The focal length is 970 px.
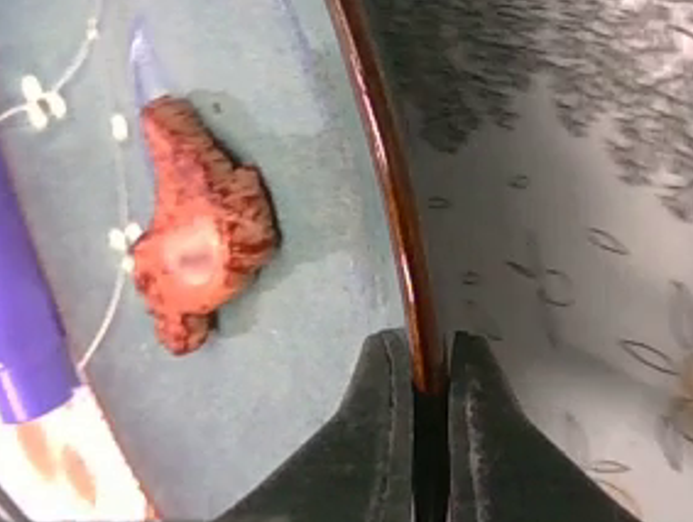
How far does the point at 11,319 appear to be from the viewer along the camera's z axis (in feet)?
1.070

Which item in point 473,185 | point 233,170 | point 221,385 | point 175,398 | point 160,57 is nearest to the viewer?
point 473,185

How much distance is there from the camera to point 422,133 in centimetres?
17.7

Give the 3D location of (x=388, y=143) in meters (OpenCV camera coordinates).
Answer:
(0.005, -0.014, 0.118)

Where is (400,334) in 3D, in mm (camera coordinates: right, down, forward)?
(8, 10, 139)

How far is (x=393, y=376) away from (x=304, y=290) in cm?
8.1

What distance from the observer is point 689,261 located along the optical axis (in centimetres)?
14.1

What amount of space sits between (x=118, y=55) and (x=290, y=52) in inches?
2.70

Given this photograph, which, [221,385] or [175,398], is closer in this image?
[221,385]

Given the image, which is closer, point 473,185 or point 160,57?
point 473,185

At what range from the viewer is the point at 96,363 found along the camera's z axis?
0.980ft

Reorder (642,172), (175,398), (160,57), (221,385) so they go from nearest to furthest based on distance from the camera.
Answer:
(642,172), (160,57), (221,385), (175,398)

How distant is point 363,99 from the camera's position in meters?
0.117

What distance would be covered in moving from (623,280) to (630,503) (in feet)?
0.136

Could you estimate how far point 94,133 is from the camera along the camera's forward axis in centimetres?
26.1

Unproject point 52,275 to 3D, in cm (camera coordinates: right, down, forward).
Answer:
(-9.1, 0.4, 31.1)

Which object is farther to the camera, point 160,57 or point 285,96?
point 160,57

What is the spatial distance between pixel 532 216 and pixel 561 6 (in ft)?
0.119

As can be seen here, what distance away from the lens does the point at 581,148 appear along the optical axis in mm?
150

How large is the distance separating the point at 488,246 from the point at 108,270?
0.466 ft

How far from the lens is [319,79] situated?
17.5cm

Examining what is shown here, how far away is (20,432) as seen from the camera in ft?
1.365
